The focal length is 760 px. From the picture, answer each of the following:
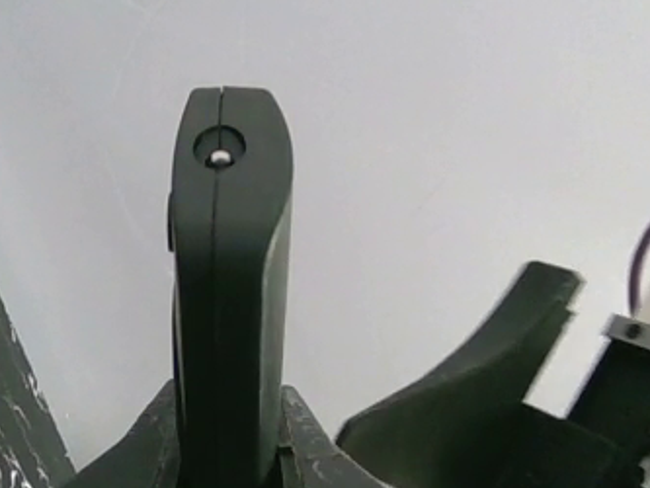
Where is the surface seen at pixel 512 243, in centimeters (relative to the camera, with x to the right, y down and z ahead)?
(18.3, 0.1, 77.9)

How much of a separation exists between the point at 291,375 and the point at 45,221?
0.961 ft

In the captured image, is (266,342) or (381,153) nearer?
(266,342)

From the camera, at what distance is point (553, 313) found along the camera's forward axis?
28.3cm

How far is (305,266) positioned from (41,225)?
0.877 feet

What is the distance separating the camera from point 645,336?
279mm

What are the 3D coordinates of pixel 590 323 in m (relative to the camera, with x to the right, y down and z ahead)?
(0.264, 0.081, 0.791)

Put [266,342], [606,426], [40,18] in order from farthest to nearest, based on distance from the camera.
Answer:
[40,18], [606,426], [266,342]

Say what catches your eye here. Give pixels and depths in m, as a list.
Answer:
- remote control (233, 246): 0.077 m

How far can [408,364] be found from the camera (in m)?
0.78

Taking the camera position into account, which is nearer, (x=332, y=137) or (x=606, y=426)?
(x=606, y=426)

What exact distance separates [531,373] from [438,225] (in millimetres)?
497

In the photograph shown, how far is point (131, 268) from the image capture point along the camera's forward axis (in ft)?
2.46

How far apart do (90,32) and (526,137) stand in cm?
43.4

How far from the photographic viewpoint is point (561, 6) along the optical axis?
76.4 cm

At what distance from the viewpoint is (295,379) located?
0.77 metres

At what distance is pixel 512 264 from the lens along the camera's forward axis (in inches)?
30.74

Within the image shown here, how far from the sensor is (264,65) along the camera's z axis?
74.8 cm
